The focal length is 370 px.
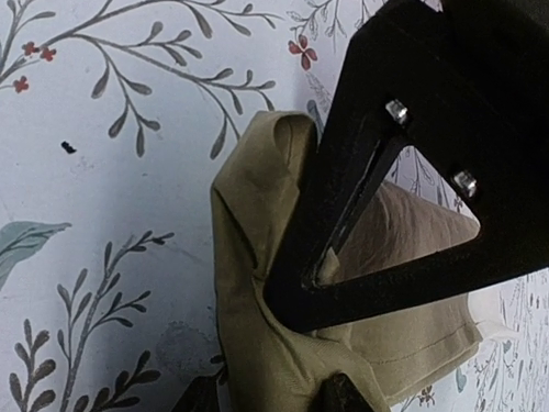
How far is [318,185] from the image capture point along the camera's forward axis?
9.2 centimetres

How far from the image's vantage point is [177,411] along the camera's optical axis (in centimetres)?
7.3

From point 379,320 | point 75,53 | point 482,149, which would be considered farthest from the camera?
point 379,320

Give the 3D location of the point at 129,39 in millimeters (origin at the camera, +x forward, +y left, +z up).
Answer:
(93, 41, 47)

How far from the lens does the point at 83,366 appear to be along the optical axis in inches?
3.01

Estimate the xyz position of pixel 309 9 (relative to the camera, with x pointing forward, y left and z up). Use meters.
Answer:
(0.145, -0.015, 0.084)

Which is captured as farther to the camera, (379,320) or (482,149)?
(379,320)

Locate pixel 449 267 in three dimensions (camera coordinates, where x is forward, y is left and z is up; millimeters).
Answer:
(72, -37, -13)

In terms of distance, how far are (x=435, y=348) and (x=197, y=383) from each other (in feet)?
0.375

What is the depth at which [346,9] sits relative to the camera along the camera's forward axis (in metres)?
0.163

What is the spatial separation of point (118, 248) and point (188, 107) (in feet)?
0.147

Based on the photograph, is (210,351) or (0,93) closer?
(0,93)

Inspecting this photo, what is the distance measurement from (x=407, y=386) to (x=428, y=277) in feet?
0.286

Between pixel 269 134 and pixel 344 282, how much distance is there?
0.043 metres

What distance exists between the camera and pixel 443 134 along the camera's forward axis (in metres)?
0.068

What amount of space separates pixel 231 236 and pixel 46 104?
61 mm

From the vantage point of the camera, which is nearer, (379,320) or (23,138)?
(23,138)

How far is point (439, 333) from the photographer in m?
0.155

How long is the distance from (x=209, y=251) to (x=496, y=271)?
7.3 centimetres

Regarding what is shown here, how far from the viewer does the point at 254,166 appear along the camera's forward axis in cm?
10.0

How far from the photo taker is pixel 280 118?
0.329ft

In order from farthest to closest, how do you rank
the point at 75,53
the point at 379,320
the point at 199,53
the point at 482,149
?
the point at 379,320 > the point at 199,53 > the point at 75,53 > the point at 482,149

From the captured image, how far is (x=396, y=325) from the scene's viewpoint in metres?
0.136
